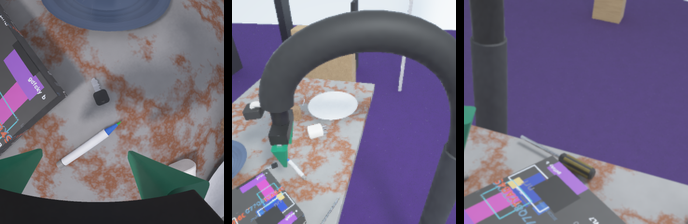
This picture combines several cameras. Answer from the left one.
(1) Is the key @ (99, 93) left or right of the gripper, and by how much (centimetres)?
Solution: Estimate: 1.6cm to the right.
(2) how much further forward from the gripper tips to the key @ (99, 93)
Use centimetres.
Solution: It's 5.8cm.
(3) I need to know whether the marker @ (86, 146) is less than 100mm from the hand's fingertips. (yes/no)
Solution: yes
